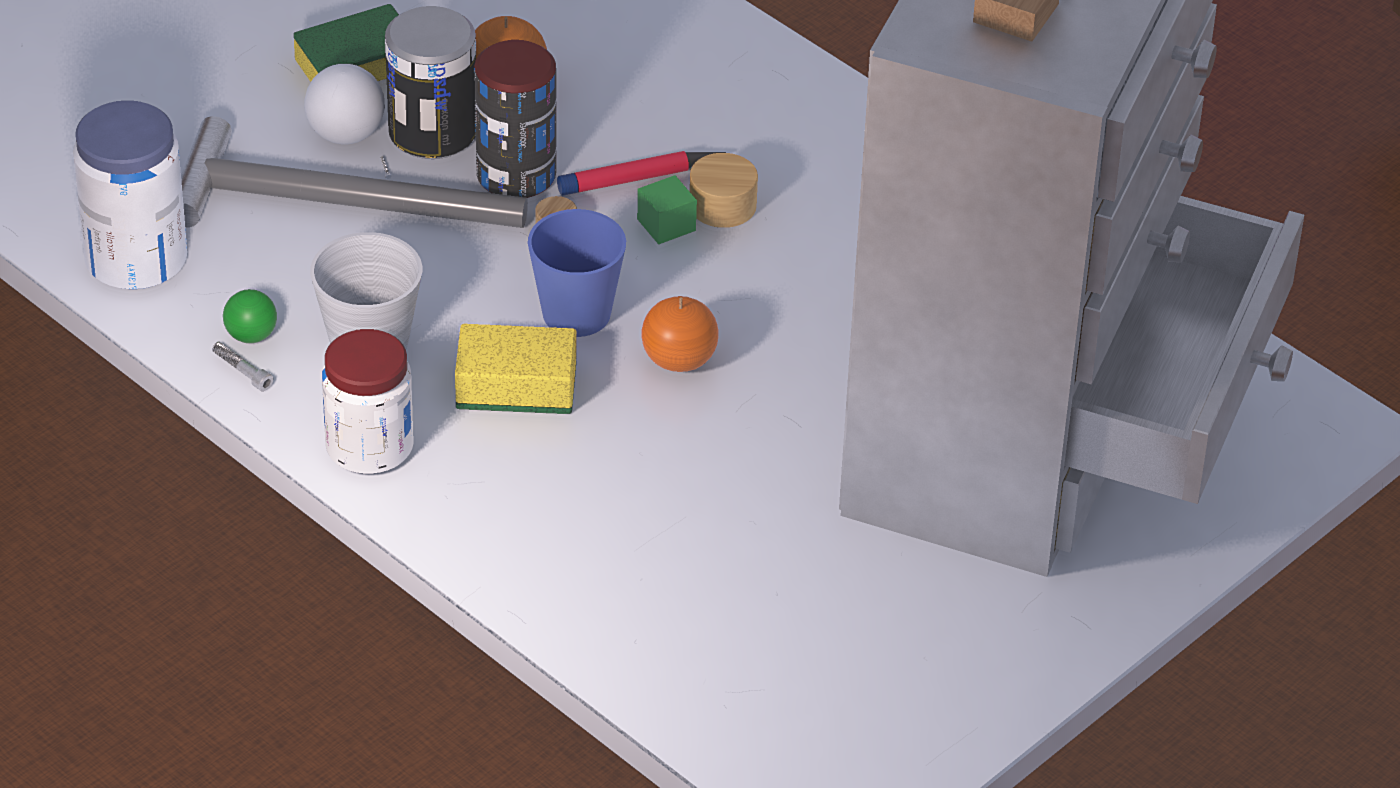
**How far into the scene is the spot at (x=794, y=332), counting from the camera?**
It's roughly 10.9 ft from the lens.

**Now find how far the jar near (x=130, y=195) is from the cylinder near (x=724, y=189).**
They're about 1.6 ft apart.

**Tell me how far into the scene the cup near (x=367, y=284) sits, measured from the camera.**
I'd estimate 10.9 ft.

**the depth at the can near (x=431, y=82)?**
Somewhere near 11.2 ft.

